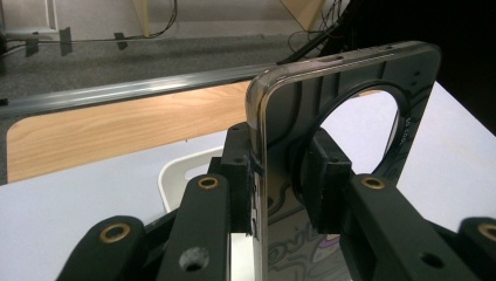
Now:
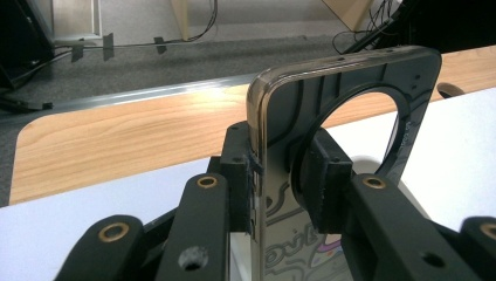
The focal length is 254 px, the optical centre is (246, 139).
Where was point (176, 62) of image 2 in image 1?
[137, 59]
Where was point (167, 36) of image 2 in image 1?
[128, 32]
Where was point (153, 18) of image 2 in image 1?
[113, 12]
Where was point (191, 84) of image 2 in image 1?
[153, 81]
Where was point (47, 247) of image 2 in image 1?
[43, 209]
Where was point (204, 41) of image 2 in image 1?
[165, 38]
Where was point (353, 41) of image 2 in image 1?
[307, 40]
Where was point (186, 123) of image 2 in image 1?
[142, 122]
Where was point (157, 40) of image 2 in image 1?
[117, 36]
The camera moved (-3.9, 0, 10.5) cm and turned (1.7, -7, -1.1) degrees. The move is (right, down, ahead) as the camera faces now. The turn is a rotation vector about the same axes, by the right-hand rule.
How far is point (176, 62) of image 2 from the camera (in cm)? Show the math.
Match in image 1: (137, 59)
Lens distortion: small
With the camera's turn undone = (137, 59) rotated by (-1.7, 7, 1.1) degrees = (174, 69)
Parallax in y = 69 - 62 = 7 px, too small to triangulate
Estimated depth ≈ 132.0 cm
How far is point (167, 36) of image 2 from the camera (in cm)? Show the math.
Match in image 1: (128, 32)
Lens distortion: small
With the camera's turn undone = (128, 32) rotated by (-1.7, 7, 1.1) degrees = (167, 44)
Parallax in y = 44 - 36 = 8 px, too small to triangulate
Estimated depth ≈ 143.2 cm
